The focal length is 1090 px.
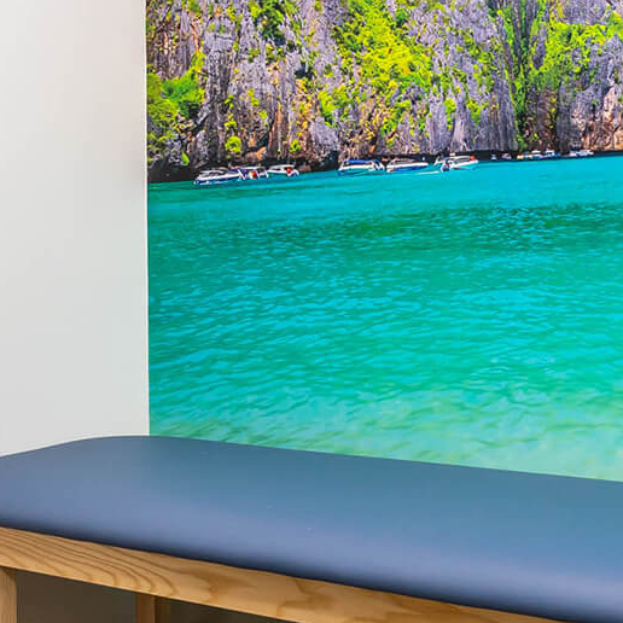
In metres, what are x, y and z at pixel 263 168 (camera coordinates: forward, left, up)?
(2.85, 0.12, 0.36)

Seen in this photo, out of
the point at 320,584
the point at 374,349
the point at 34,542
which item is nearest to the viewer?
the point at 320,584

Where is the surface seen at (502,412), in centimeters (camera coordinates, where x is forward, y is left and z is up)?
(238, -42, -22)

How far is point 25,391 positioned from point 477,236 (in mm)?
1113

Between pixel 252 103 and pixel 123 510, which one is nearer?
pixel 123 510

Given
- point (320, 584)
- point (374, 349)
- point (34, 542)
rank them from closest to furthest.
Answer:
1. point (320, 584)
2. point (34, 542)
3. point (374, 349)

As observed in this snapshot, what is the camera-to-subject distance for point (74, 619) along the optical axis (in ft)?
9.15

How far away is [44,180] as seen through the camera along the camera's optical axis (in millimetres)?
2662

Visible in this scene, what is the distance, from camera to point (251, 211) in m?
2.83

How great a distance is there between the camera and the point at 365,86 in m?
2.72

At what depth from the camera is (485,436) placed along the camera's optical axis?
7.87 feet

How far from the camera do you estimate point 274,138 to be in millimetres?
2846

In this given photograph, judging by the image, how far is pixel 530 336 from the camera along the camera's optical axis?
2.37 m

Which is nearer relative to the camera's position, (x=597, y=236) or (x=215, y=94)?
(x=597, y=236)

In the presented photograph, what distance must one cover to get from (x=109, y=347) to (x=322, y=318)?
0.57 meters

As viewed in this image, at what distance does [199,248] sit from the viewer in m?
2.89

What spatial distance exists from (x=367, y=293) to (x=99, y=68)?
887 mm

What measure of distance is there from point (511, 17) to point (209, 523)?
138 cm

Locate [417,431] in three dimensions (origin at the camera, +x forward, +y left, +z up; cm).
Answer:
(249, -24, -28)

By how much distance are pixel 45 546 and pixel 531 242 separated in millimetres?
1209

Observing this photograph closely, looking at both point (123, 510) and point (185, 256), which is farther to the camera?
point (185, 256)

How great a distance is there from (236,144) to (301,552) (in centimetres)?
142

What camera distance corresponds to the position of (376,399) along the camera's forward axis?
2.56 meters
